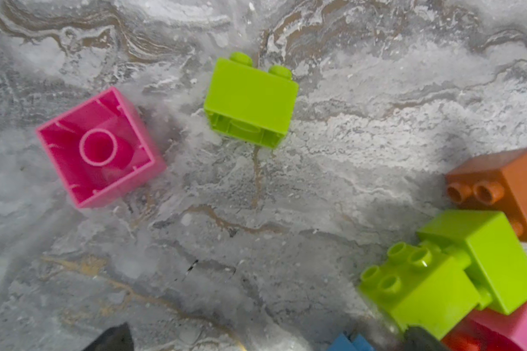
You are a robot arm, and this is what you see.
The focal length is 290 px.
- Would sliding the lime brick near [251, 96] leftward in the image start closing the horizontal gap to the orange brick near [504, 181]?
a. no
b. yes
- a
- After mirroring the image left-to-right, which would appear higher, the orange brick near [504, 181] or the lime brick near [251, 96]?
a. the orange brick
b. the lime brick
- b
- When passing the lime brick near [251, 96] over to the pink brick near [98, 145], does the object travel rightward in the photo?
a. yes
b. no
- b
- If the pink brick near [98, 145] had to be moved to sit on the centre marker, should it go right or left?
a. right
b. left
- a
